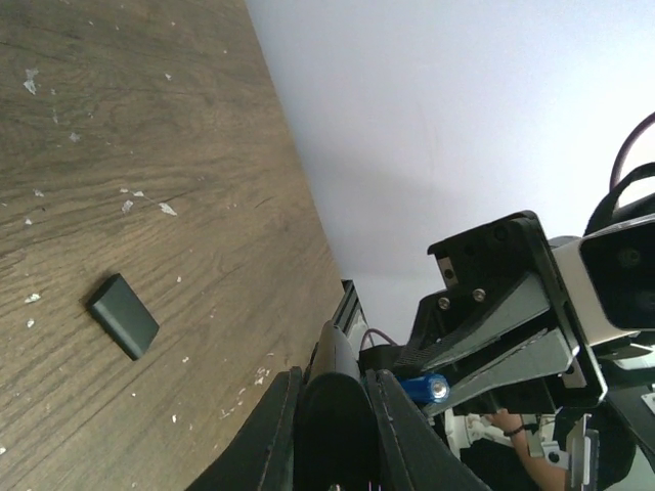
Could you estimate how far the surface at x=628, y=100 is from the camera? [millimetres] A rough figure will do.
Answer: The z-distance from the camera to the surface at x=628, y=100 is 662 mm.
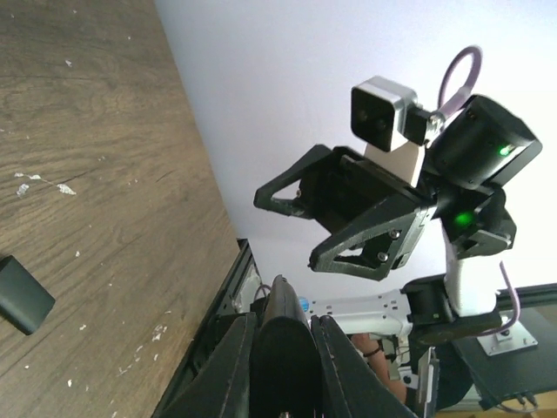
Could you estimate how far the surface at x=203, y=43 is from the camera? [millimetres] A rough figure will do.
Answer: The z-distance from the camera to the surface at x=203, y=43 is 730 mm.
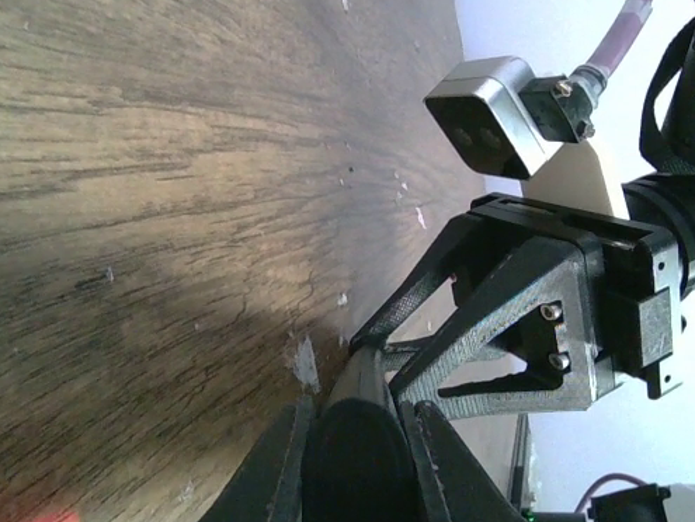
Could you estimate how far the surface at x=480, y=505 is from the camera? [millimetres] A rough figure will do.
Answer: The z-distance from the camera to the surface at x=480, y=505 is 61 mm.
